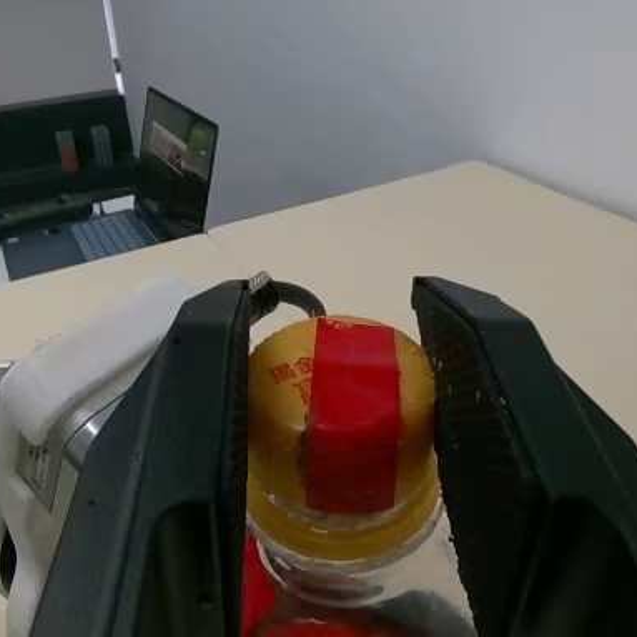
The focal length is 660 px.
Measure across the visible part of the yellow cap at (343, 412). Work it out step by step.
Actual size ≈ 3.2 cm
Endpoints: (343, 316), (343, 557)
Size in the image = 557 − 316 = 241 px
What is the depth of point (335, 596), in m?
0.095
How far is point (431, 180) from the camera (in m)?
0.799
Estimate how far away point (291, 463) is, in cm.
8.1
